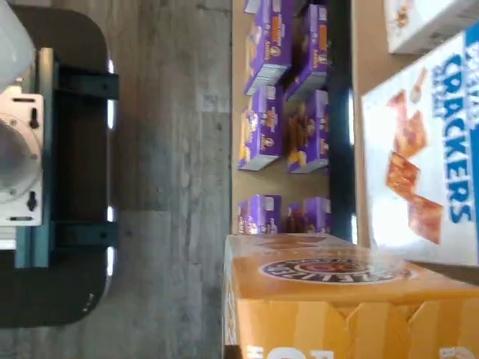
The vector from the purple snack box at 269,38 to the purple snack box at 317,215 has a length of thirty-six centimetres.
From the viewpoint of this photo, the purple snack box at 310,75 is ninety-two centimetres away.
